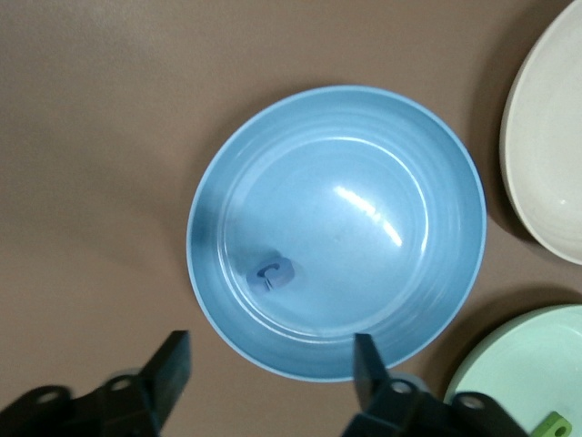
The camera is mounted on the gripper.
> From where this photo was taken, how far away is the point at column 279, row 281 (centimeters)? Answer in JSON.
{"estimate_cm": 24.8}
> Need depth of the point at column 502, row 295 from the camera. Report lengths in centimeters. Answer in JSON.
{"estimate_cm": 28.5}
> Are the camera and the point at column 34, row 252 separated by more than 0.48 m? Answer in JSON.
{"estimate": false}
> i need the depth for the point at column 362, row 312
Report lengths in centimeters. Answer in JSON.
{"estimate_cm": 26.5}
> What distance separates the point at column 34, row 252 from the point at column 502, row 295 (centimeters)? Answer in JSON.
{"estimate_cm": 34.5}
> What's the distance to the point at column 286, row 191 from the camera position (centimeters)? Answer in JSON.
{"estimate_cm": 23.7}
